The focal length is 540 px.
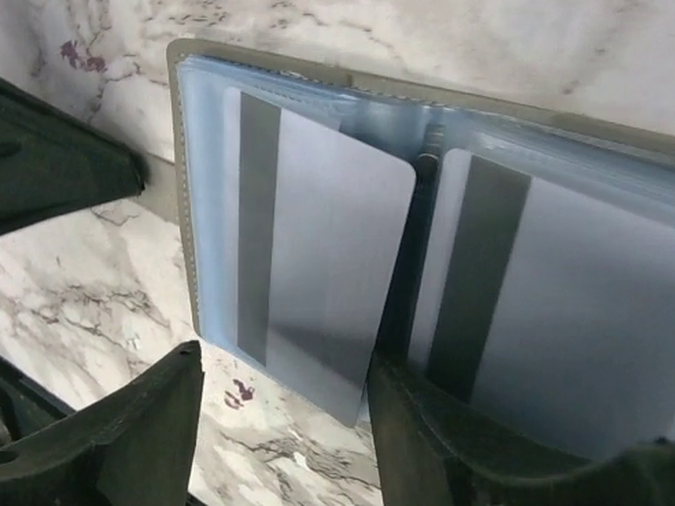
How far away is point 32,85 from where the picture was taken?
206 millimetres

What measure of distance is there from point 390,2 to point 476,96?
1.07 inches

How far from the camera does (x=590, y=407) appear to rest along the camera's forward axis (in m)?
0.113

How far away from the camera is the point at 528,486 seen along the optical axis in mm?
43

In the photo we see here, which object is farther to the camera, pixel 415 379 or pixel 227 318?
pixel 227 318

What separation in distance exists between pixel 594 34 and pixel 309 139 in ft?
0.193

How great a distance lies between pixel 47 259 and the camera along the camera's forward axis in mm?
258

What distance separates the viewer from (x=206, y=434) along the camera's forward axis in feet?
0.763

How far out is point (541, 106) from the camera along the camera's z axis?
0.107 m

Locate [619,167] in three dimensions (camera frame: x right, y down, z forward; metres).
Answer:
(0.048, -0.014, 0.095)

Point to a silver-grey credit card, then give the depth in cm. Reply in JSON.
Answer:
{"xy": [321, 261], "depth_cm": 13.6}

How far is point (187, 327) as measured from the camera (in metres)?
0.209

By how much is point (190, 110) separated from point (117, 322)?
13.7cm

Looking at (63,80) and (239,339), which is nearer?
(239,339)

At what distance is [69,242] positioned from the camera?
0.781 ft

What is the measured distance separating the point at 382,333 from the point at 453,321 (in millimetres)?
24

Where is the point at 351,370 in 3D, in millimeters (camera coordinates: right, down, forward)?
(4, 32, 145)
